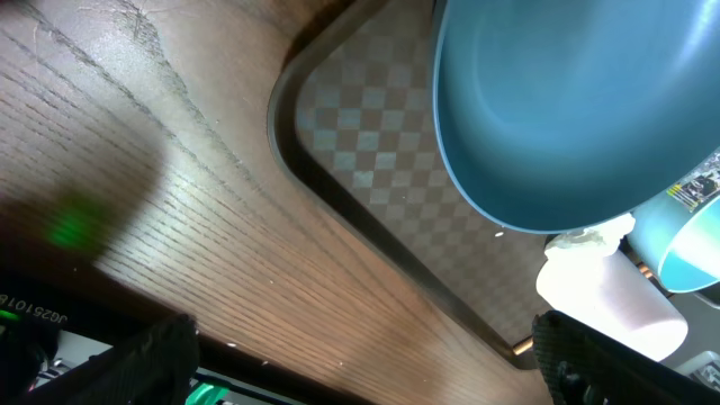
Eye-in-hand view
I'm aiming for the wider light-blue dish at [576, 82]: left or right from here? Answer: right
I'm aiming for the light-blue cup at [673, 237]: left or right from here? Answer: right
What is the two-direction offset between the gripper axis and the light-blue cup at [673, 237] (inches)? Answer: 8.6 right, 2.4 down
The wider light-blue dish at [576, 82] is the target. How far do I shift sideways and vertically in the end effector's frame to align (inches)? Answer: 5.1 right, 1.6 up
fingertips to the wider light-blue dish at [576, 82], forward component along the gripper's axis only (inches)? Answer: 6.2
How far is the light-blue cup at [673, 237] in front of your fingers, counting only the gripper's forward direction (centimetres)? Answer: 14.8
